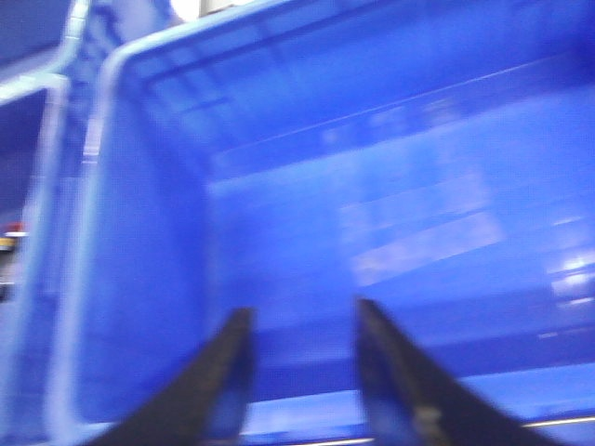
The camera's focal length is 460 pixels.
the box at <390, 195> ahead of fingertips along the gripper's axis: 32.7 centimetres
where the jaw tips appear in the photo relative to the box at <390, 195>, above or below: Below
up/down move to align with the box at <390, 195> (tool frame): Down: 7.0 centimetres
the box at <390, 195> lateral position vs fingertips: Right: 8.8 centimetres
